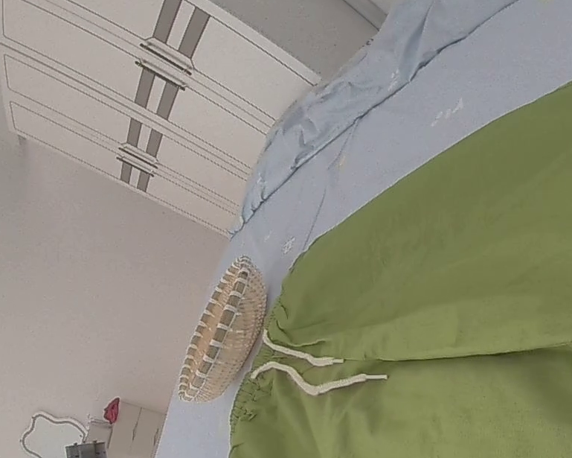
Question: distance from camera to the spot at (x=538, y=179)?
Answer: 24.6 cm

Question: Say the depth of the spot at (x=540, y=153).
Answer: 25.5 cm

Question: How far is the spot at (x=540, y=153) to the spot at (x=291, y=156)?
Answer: 84.8 cm

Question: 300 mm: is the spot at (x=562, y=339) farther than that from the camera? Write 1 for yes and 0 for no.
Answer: 0

